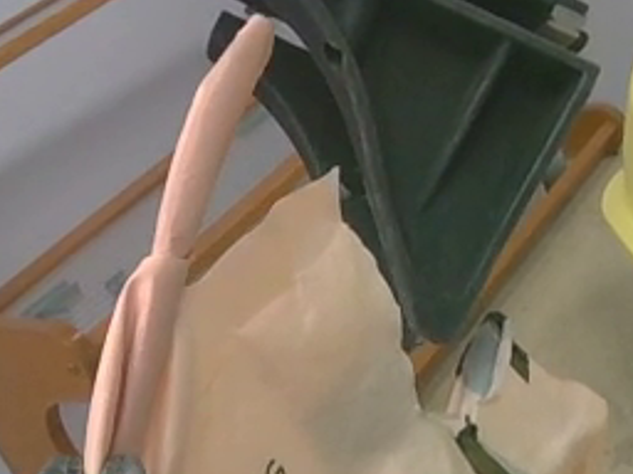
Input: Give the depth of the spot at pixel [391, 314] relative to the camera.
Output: The range from the camera to the spot at pixel [391, 314] is 22.2 cm.
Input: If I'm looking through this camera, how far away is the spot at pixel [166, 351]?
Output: The range from the camera to the spot at pixel [166, 351] is 15.9 cm.
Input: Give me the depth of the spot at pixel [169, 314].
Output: The spot at pixel [169, 314] appears at a camera distance of 16.0 cm.
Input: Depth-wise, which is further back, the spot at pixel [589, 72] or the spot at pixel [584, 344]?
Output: Out of the spot at pixel [589, 72] and the spot at pixel [584, 344], the one further from the camera is the spot at pixel [584, 344].
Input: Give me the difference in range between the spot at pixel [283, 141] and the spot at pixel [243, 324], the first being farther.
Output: From the viewpoint, the spot at pixel [283, 141] is farther than the spot at pixel [243, 324] by approximately 44.8 cm.
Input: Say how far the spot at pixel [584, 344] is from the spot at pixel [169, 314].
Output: Taking depth into account, the spot at pixel [584, 344] and the spot at pixel [169, 314] are 47.5 cm apart.
